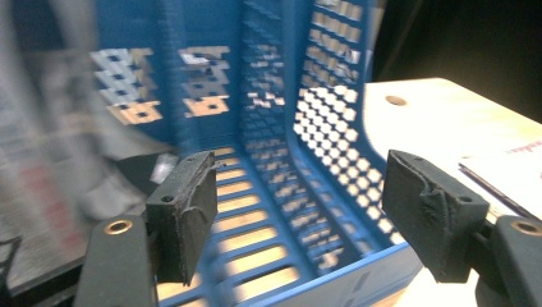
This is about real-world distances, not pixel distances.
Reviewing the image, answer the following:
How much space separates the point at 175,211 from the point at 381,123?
1.592 feet

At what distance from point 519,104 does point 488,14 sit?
1.470ft

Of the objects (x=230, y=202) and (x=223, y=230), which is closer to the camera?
(x=223, y=230)

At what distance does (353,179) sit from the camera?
0.301 metres

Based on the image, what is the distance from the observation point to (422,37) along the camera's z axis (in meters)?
1.528

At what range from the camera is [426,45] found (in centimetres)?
156.7

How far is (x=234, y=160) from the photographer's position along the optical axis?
0.369m

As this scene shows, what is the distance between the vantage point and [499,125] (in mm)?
537

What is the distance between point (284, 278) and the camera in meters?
0.252

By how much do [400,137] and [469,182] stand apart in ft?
0.433

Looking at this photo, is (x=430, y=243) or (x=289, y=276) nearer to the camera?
(x=430, y=243)

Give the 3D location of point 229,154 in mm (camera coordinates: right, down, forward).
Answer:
(-58, 1, 378)

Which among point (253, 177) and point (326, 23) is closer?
point (326, 23)

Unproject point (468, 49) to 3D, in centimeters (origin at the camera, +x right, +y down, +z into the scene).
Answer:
(100.0, -53.0, 139.8)

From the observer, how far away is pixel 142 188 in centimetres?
28.9

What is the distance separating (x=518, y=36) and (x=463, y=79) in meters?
0.289

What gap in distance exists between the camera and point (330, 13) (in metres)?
0.283

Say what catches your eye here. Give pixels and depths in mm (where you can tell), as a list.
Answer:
- blurred magazine (38,159)
- blue rack (331,82): 305 mm
